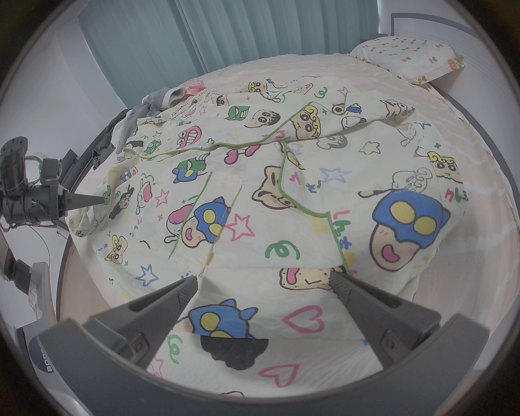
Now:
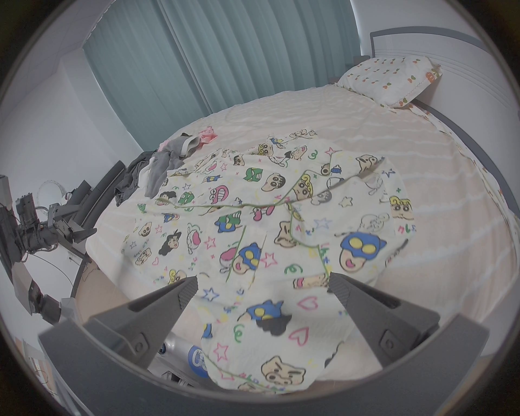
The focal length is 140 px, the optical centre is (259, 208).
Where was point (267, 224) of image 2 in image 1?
[246, 169]
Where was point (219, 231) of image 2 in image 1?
[176, 181]
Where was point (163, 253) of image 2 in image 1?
[113, 215]
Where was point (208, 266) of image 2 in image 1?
[151, 232]
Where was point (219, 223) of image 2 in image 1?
[178, 170]
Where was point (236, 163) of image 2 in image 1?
[218, 105]
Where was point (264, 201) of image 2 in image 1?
[245, 140]
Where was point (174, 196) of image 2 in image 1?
[140, 145]
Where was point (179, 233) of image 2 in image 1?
[132, 189]
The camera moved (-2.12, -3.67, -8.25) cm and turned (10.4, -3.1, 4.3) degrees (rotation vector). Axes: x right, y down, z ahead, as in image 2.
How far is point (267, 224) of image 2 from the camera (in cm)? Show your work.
Same point in image 1: (246, 169)
Lens distortion: small
With the camera's turn undone = (246, 169) rotated by (-10.4, 3.1, -4.3) degrees = (252, 196)
Parallax in y = 196 - 224 = -28 px
Pixels from centre = 196 - 208 = -12 px
Depth = (focal length * move down - pixels from centre * move ahead) / parallax = (140 * (-3.67) - (-12) * (-8.25)) / (-28) = (-513.8 - 99) / (-28) = -612.8 / (-28) = 21.9 cm
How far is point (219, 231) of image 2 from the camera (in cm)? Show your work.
Same point in image 1: (176, 181)
Lens distortion: too large to triangulate
Depth: about 23.9 cm
